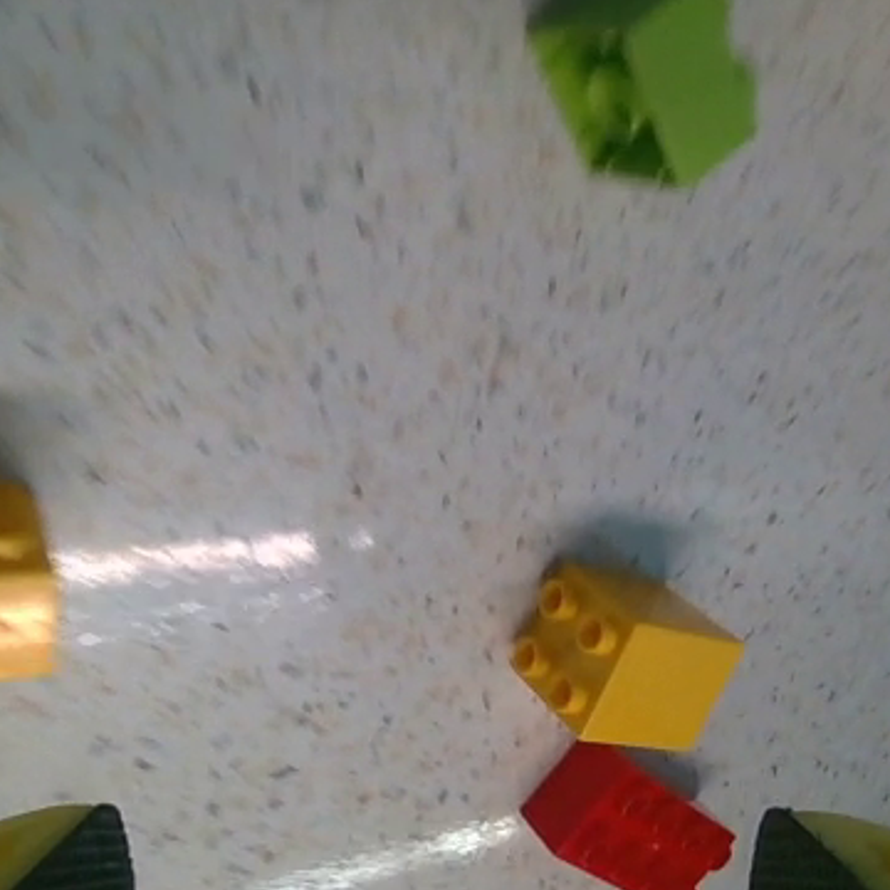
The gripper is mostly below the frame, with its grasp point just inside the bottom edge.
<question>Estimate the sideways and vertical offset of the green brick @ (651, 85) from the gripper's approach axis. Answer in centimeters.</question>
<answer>Right by 3.4 centimeters, then up by 6.2 centimeters.</answer>
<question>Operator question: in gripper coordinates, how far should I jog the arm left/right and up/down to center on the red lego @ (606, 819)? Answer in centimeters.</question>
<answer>Right by 4.5 centimeters, then down by 12.0 centimeters.</answer>
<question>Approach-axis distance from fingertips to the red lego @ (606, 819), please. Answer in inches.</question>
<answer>Approx. 4.9 inches.</answer>
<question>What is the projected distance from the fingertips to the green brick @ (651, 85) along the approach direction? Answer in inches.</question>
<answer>Approx. 4.3 inches.</answer>
